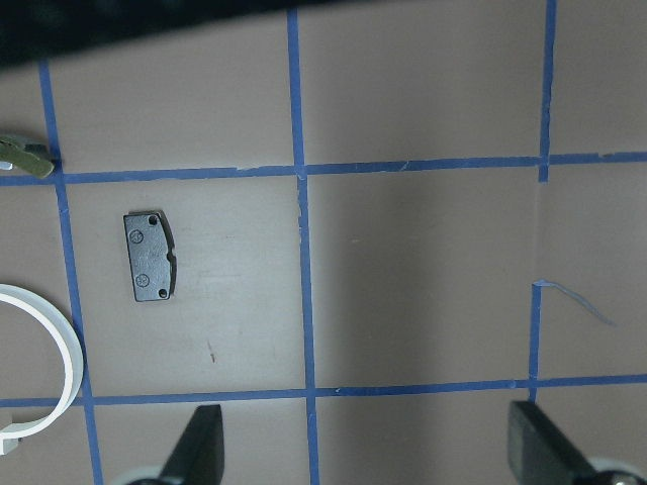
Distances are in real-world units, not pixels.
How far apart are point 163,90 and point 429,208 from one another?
28.6 centimetres

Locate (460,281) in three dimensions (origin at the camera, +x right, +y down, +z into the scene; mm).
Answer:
(140, 39, 489)

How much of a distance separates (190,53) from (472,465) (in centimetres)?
52.9

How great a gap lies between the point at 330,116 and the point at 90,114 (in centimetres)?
23.3

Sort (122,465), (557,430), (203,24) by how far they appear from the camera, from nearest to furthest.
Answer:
(557,430)
(203,24)
(122,465)

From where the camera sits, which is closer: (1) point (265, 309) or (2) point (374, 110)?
(2) point (374, 110)

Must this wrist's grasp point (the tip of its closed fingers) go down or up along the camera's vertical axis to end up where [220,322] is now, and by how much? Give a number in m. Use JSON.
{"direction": "down", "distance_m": 0.025}

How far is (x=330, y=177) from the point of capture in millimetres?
469

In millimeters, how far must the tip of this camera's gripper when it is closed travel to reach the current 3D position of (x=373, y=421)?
384

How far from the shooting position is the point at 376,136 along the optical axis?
463 millimetres

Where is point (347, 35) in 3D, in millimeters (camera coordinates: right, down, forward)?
(20, -199, 446)

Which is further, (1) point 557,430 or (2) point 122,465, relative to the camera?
(2) point 122,465

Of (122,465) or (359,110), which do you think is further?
(122,465)

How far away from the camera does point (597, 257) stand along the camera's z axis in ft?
1.60

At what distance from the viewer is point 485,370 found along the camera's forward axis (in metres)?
0.51

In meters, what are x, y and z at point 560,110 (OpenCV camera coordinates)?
(0.230, -0.132, 0.460)

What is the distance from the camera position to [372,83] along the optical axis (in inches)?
17.87

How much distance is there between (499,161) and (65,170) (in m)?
0.43

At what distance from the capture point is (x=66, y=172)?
1.527 ft

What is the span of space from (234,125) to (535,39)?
30.2cm

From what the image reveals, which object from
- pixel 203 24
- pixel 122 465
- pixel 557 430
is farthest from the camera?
pixel 122 465

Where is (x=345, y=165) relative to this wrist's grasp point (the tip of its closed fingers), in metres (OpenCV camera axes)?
(0.007, -0.137, 0.307)

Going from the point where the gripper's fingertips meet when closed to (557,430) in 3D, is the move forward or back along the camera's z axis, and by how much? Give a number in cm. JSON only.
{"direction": "back", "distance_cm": 3.5}

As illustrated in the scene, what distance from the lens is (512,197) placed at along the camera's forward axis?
0.47 metres

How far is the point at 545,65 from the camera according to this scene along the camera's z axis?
0.45 metres

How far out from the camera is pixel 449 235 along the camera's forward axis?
481 millimetres

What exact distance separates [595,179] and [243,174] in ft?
1.17
